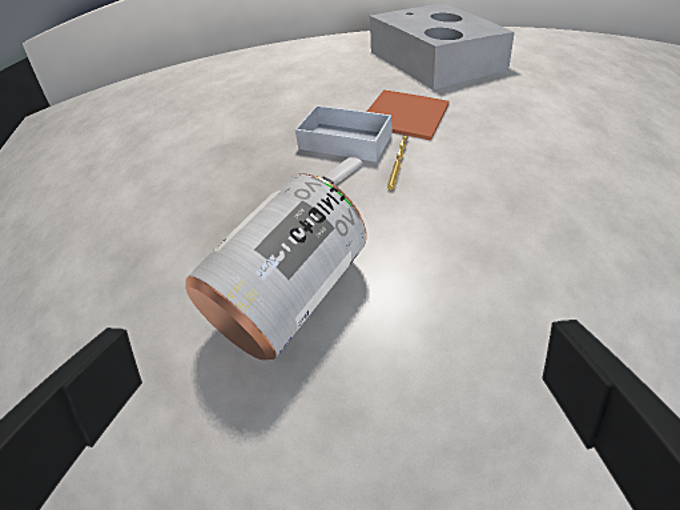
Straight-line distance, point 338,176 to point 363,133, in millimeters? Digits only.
80
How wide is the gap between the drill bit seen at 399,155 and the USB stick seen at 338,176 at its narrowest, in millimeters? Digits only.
30
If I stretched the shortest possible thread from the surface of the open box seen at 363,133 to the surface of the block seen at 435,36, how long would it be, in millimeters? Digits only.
118
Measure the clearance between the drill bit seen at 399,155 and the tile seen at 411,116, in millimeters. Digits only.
7
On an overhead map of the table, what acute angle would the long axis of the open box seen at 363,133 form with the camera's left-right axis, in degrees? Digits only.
22
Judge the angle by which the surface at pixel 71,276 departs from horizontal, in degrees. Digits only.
0
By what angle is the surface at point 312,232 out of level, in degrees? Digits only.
38
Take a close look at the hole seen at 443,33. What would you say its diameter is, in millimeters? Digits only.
51
